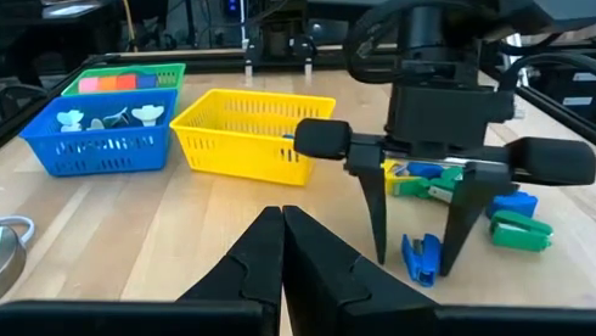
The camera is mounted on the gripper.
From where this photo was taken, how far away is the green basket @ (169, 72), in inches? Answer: The depth is 23.1 in.
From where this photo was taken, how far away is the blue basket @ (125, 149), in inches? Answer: The depth is 16.1 in.
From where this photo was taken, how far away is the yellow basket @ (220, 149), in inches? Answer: The depth is 15.1 in.
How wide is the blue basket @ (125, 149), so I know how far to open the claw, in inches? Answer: roughly 5.7 in
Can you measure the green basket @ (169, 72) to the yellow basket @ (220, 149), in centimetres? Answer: Close to 25.0 cm.
